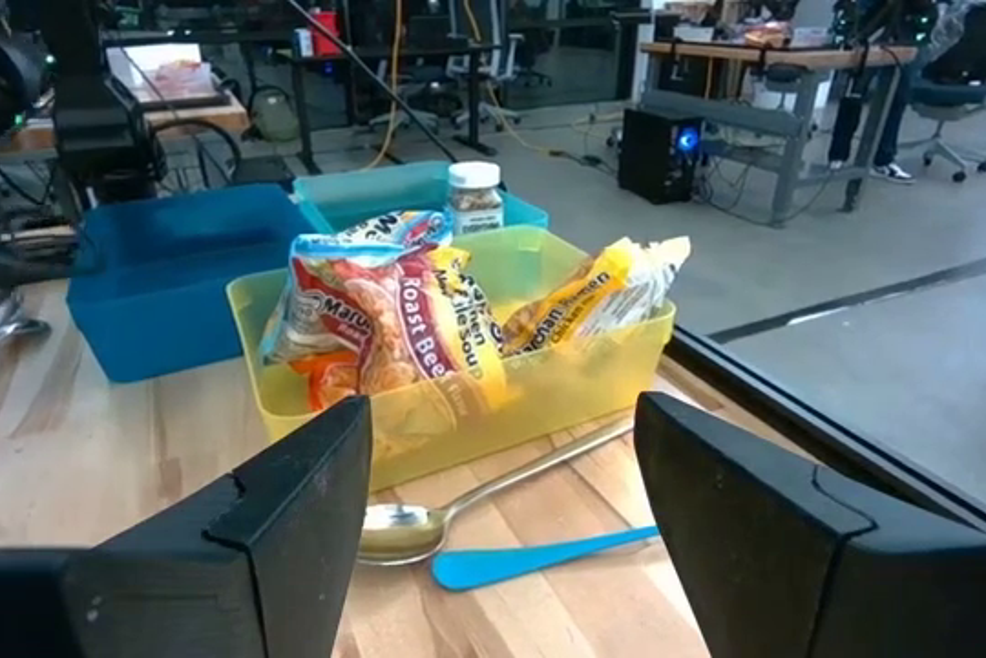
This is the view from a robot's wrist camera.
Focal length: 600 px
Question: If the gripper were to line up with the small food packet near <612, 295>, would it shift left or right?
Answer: Right

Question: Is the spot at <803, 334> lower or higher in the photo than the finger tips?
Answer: Higher

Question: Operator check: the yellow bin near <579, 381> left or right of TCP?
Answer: Right

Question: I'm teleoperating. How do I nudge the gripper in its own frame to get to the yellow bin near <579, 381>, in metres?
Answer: Right by 0.059 m, then down by 0.098 m, then forward by 0.220 m

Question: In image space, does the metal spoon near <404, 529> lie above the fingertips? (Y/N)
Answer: N

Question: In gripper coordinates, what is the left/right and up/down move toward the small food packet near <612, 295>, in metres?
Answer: Right by 0.073 m, then down by 0.045 m

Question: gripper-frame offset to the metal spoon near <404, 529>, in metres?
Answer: Left by 0.038 m, then down by 0.135 m, then forward by 0.135 m

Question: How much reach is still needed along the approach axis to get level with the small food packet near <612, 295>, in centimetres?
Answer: ~22.0 cm

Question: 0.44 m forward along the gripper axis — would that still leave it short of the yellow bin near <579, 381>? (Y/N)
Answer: N

